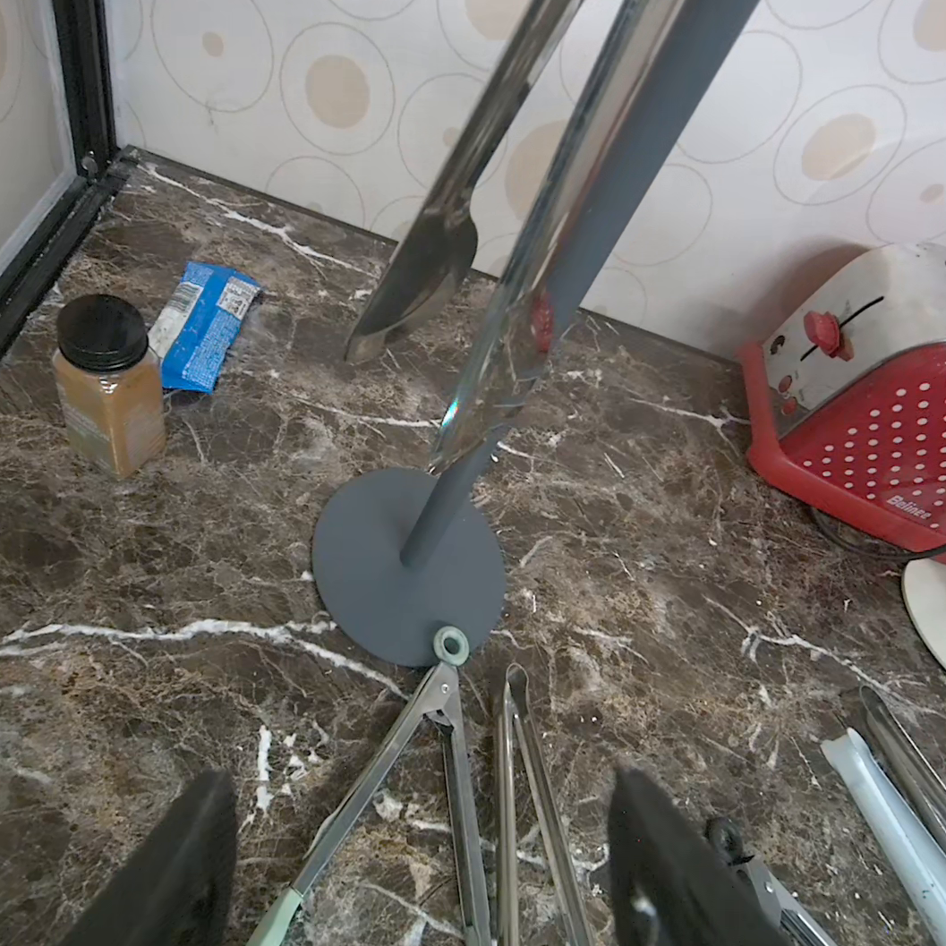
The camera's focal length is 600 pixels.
L/R offset to the blue wrapper:
left: 7 inches
gripper tip distance to the spice jar:
11 inches
gripper advance to level with the blue wrapper:
15 inches
